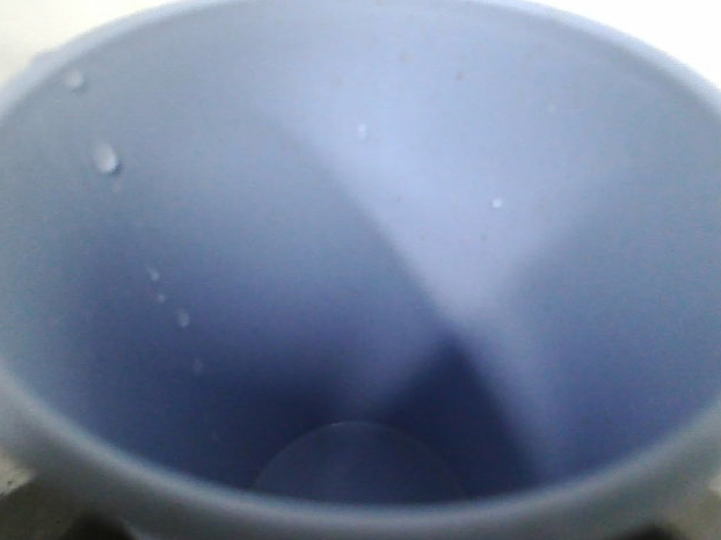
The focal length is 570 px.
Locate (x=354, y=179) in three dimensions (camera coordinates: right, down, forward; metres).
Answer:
(-0.001, -0.019, 0.116)

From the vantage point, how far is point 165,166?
97 mm

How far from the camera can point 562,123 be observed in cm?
10.0

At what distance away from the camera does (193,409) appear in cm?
11.6

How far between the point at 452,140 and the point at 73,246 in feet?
0.23

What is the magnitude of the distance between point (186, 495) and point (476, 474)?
0.328 ft

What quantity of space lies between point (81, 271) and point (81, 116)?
0.076 feet

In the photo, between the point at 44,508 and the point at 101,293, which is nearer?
the point at 44,508

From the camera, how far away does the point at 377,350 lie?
0.14 meters

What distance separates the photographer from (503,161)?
0.11 m

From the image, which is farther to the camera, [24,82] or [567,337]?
[567,337]

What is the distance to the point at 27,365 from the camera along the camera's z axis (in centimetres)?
7.1

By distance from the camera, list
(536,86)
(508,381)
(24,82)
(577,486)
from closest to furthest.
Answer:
1. (577,486)
2. (24,82)
3. (536,86)
4. (508,381)

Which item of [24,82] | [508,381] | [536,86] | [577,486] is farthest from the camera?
[508,381]

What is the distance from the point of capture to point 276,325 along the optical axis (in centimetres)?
12.7

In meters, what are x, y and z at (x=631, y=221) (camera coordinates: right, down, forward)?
(0.045, -0.008, 0.094)

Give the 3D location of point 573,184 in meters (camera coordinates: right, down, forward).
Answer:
(0.038, -0.015, 0.102)

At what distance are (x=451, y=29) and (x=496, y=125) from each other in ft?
0.06

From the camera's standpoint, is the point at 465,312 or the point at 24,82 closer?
the point at 24,82

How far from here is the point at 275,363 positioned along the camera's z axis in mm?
132

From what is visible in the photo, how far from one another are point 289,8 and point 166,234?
0.04 meters

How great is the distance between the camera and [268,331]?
0.415 feet
